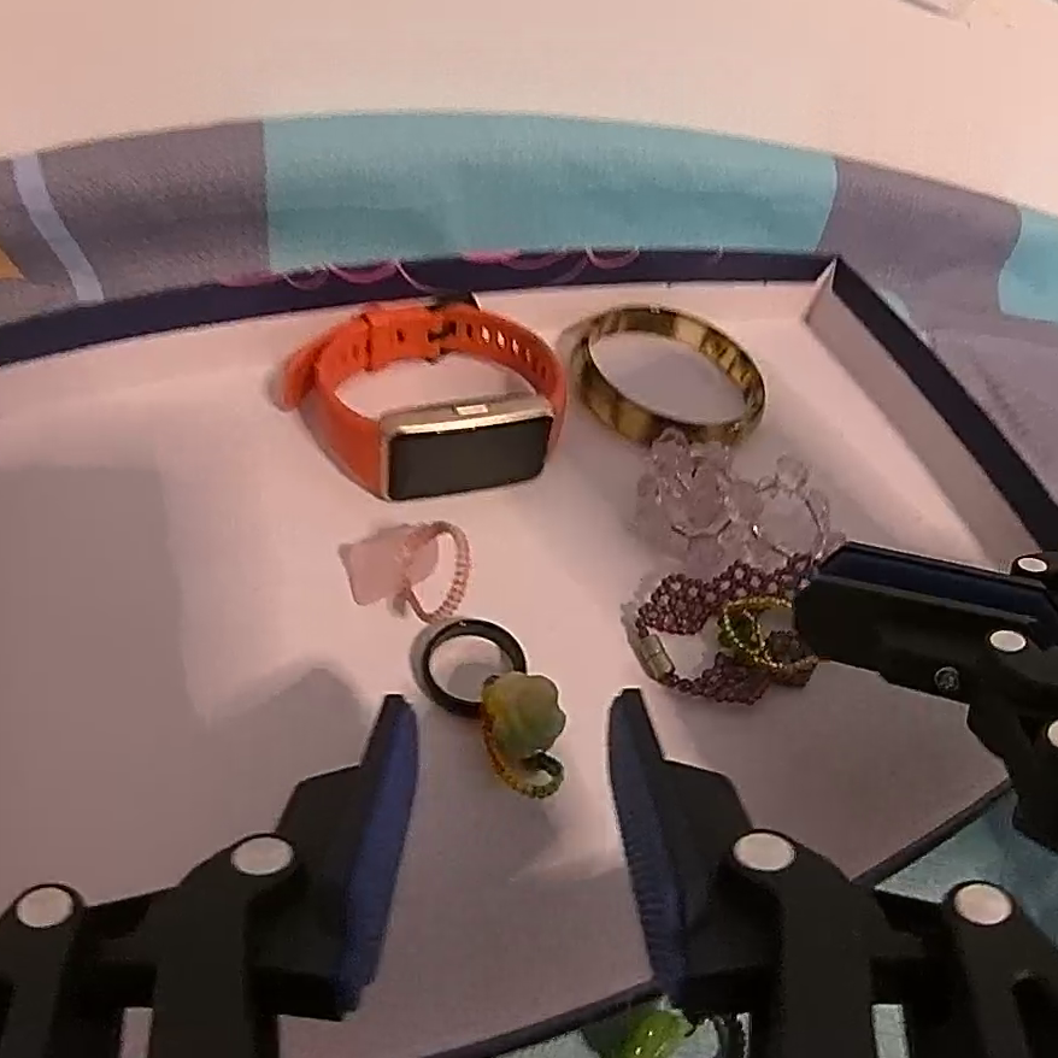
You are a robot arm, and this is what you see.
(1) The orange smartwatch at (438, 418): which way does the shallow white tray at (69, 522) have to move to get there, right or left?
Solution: right
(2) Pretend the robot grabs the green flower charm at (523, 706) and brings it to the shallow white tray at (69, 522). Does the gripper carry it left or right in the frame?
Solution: left
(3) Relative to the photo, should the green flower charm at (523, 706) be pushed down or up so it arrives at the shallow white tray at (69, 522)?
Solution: up
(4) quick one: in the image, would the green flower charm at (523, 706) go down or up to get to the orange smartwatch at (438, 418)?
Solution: up
